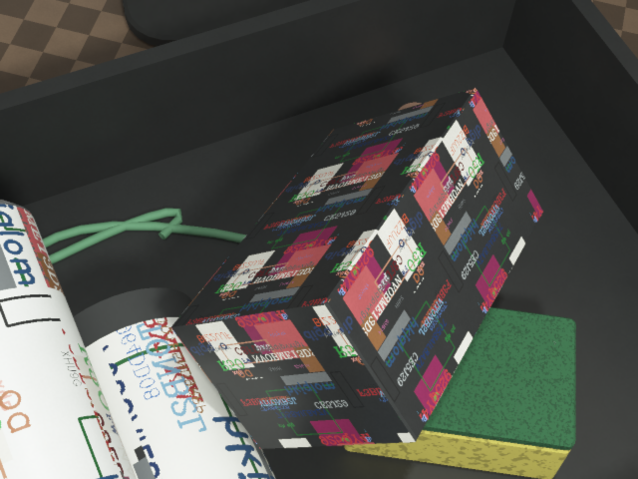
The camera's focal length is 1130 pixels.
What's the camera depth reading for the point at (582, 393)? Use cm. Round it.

about 51 cm

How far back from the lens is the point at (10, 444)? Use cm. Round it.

about 36 cm

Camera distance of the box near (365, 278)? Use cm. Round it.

about 37 cm

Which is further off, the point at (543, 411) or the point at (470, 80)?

the point at (470, 80)

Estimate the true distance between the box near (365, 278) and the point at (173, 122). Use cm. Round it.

about 21 cm

